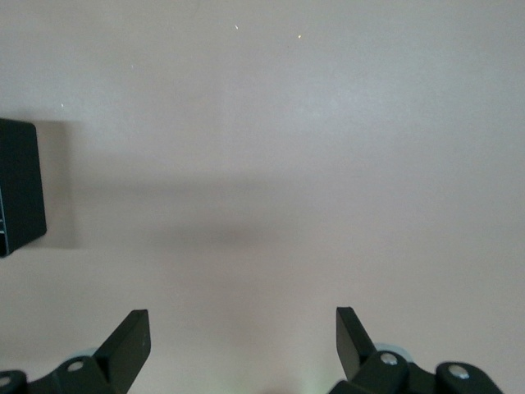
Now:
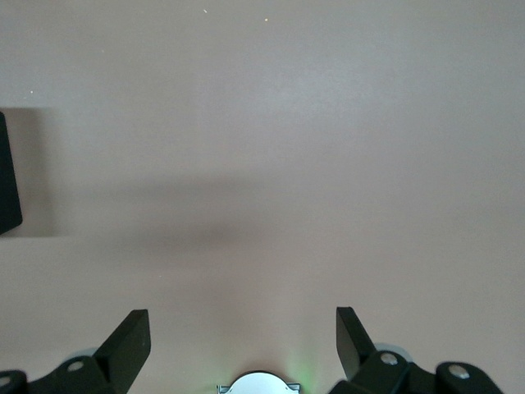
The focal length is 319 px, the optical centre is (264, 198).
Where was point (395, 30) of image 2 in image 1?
[439, 49]
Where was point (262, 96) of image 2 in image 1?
[291, 115]
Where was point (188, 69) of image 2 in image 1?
[216, 86]
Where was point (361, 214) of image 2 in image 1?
[392, 244]
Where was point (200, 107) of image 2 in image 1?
[227, 125]
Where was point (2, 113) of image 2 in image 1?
[33, 125]
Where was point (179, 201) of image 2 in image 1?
[200, 220]
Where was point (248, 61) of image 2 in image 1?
[279, 78]
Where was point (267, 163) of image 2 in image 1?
[294, 185]
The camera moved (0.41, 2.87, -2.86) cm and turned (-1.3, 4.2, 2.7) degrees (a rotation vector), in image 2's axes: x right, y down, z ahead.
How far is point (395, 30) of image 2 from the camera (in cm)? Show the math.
Same point in image 1: (439, 49)
Lens distortion: small
Corrected for the turn = (439, 49) rotated by (1.3, -4.2, -2.7) degrees = (404, 38)
Parallax in x = 404 − 395 = 9 px, too small to triangulate
Depth by eye ≈ 56.4 cm
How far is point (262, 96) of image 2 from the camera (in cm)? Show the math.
Same point in image 1: (291, 115)
Lens distortion: small
Corrected for the turn = (291, 115) rotated by (1.3, -4.2, -2.7) degrees = (264, 107)
Parallax in y = 107 − 96 = 11 px
Pixels from centre = 107 − 198 = -91 px
Depth = (focal length × move down − pixels from centre × move ahead) / parallax = (319 × 2.87 − (-91) × (-2.86)) / 11 = (915.53 − 260.26) / 11 = 655.27 / 11 = 59.6 cm
